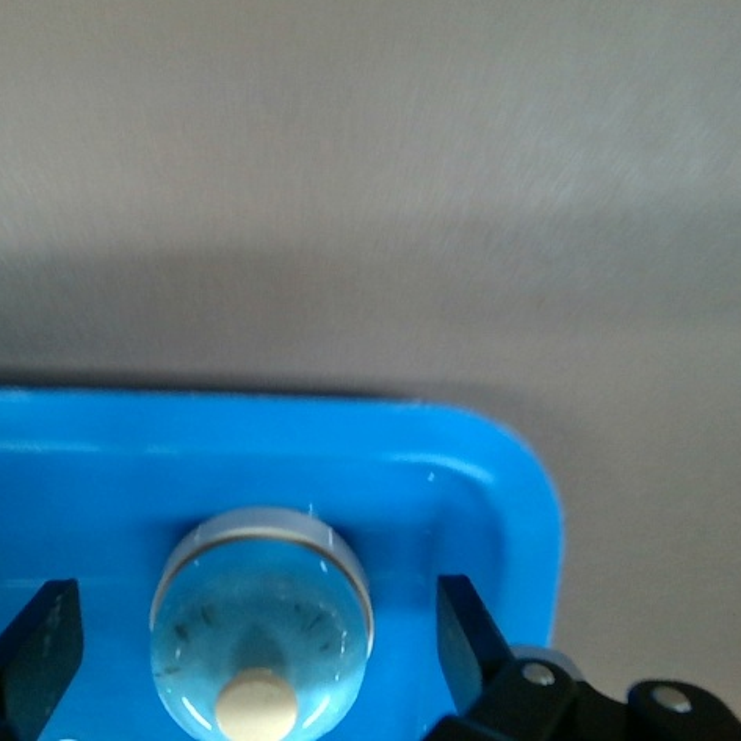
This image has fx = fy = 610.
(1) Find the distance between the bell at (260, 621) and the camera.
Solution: Estimated at 5.7 inches.
